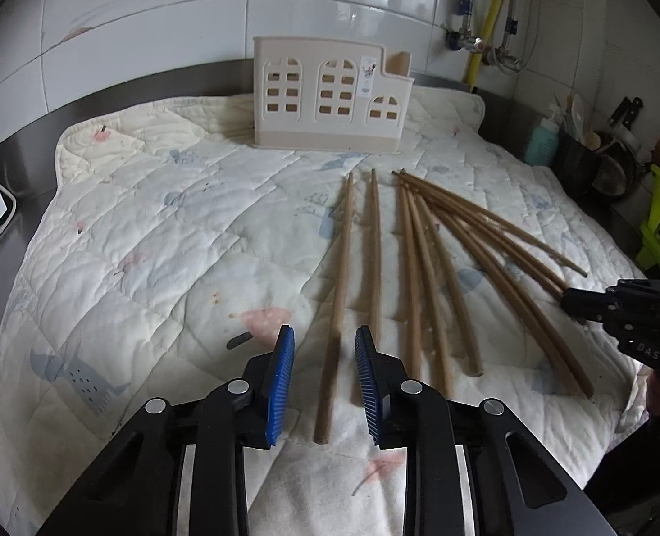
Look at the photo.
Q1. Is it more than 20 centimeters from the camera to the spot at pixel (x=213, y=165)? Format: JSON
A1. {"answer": true}

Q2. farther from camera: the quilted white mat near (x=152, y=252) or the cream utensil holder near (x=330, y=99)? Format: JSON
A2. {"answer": "cream utensil holder"}

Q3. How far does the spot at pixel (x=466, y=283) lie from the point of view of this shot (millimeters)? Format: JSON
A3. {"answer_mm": 177}

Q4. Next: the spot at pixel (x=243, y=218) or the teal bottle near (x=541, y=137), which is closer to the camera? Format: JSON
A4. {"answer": "spot at pixel (x=243, y=218)"}

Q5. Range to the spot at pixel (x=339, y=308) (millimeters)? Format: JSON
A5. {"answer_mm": 152}

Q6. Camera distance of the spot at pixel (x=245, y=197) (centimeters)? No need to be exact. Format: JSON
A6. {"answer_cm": 23}

